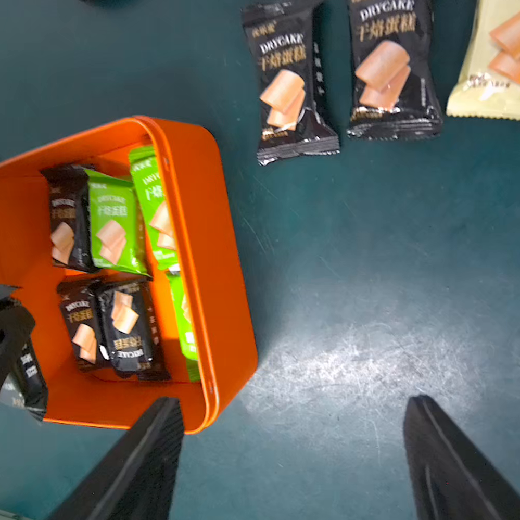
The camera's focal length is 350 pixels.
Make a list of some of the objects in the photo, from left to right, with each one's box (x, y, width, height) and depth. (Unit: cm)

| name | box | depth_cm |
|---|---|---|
| green snack packet | [86, 169, 62, 106] | 27.7 |
| green snack packet | [129, 145, 49, 125] | 23.7 |
| green snack packet | [167, 273, 31, 89] | 26.1 |

